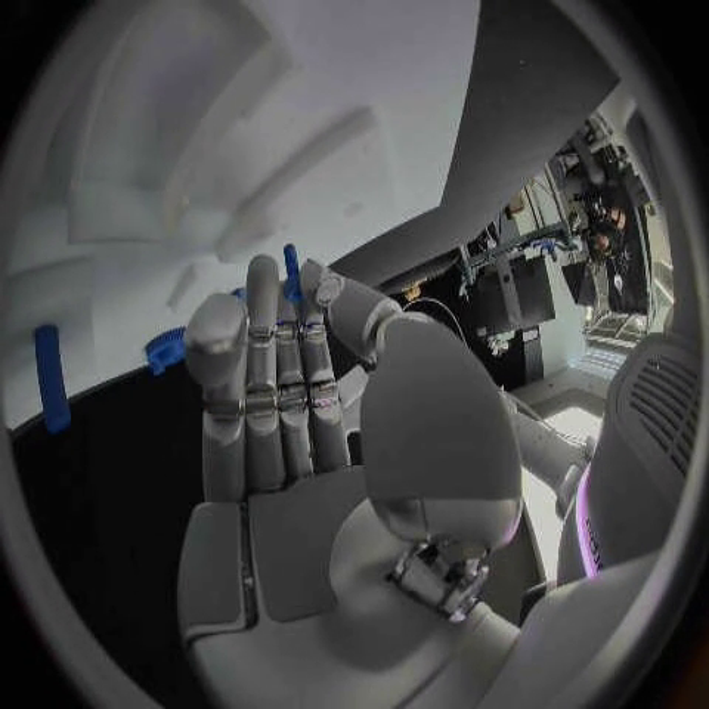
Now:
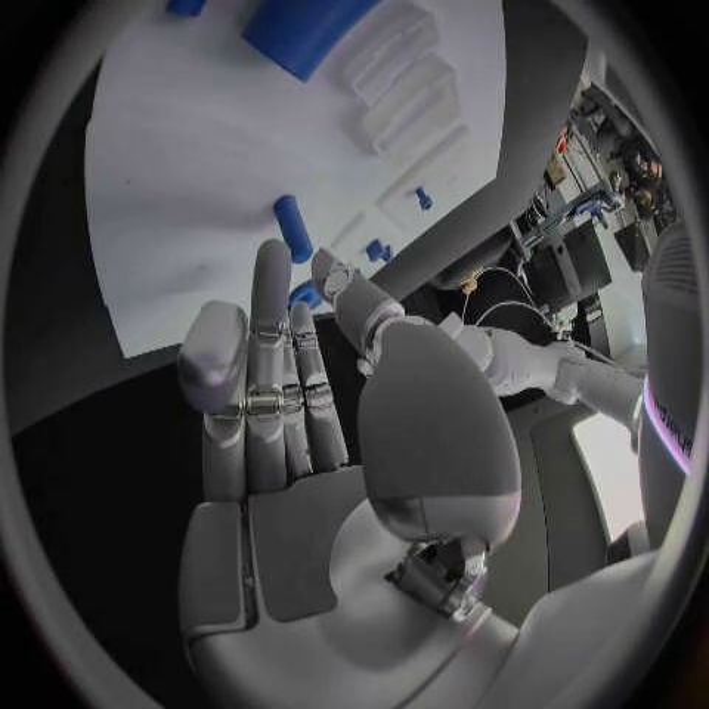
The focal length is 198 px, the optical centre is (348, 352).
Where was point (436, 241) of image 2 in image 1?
[357, 266]
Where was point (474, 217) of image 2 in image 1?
[410, 244]
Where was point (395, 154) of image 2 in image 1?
[202, 186]
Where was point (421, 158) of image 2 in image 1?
[272, 180]
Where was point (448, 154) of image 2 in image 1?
[338, 168]
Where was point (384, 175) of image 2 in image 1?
[202, 219]
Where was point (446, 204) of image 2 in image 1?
[358, 235]
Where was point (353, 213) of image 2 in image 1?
[180, 272]
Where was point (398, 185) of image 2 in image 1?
[242, 225]
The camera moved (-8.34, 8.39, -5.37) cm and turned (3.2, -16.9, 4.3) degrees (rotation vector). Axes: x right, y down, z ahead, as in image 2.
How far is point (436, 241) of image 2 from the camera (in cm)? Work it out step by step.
Match in image 1: (357, 266)
Lens distortion: too large to triangulate
Depth by eye ≈ 36.9 cm
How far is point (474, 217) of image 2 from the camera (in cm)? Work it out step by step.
Match in image 1: (410, 244)
Lens distortion: too large to triangulate
Depth by eye ≈ 33.3 cm
